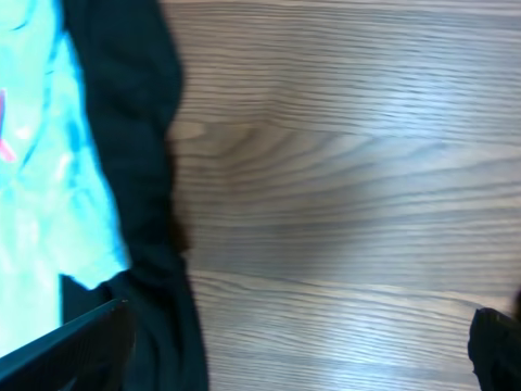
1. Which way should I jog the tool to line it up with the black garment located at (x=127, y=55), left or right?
Left.
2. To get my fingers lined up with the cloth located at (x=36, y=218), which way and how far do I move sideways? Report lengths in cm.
Left by 20.4 cm.
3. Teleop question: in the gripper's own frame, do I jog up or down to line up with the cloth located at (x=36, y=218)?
Down.
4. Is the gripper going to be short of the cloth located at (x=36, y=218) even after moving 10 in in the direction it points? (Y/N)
N.
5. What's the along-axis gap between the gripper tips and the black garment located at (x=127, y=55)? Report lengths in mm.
197 mm.
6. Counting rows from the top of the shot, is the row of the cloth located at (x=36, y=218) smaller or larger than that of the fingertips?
Smaller.
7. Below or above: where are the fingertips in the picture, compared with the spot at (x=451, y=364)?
Above.
